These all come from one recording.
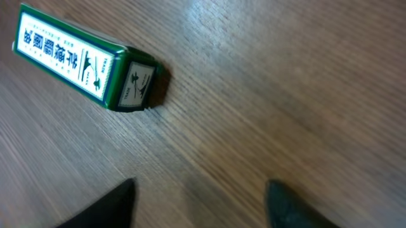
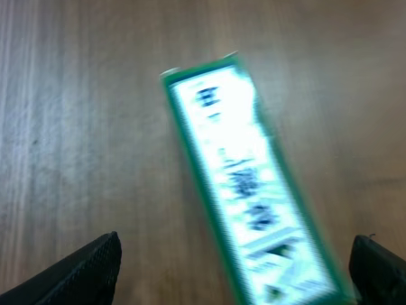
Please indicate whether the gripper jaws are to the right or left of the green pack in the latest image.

left

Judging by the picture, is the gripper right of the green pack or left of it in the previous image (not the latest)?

right

